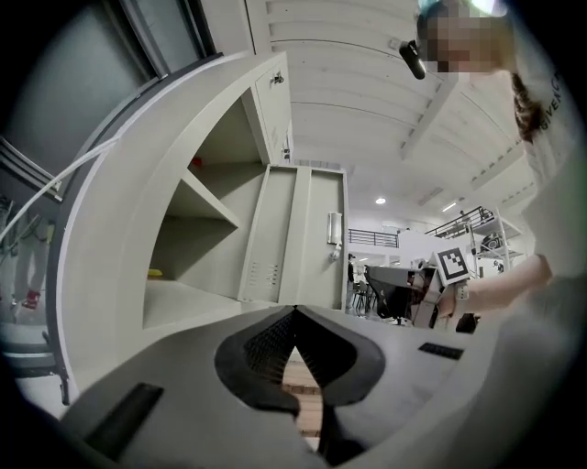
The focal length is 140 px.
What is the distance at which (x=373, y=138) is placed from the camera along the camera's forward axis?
5.228 feet

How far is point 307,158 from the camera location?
6.185ft

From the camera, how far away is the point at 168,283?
1.007ft

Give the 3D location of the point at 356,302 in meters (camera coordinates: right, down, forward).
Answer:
(1.837, 2.029, 3.643)

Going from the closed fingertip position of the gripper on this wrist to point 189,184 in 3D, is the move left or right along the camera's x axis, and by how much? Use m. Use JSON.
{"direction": "left", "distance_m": 0.169}

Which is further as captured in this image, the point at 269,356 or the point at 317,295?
the point at 317,295

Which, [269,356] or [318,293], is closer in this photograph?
[269,356]

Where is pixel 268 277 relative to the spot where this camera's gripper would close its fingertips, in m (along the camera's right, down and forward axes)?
(-0.072, 0.054, 0.224)

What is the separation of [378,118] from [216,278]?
227.4cm

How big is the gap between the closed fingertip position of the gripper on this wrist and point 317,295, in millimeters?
236

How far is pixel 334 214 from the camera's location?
15.02 inches

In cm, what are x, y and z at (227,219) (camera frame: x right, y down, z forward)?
(-16.4, -3.7, 31.8)

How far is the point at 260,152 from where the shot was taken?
379 millimetres

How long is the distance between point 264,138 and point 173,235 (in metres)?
0.436

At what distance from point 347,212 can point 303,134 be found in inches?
77.97

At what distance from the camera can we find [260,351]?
0.208 ft

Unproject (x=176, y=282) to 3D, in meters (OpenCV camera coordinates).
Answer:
(-0.367, 0.151, 0.342)

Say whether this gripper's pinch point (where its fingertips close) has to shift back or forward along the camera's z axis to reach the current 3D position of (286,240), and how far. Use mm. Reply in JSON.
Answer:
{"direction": "forward", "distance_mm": 248}

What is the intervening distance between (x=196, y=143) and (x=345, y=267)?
0.377 metres

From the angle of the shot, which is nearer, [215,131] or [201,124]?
[201,124]

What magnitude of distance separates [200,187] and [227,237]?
0.196 m

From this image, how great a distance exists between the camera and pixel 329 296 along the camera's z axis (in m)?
0.317

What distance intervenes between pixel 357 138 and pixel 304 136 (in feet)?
2.556

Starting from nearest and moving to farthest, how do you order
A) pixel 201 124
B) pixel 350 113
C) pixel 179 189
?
pixel 201 124, pixel 179 189, pixel 350 113

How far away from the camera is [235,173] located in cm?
44.3

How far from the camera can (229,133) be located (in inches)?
12.48

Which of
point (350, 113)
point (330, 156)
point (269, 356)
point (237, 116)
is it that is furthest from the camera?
point (330, 156)
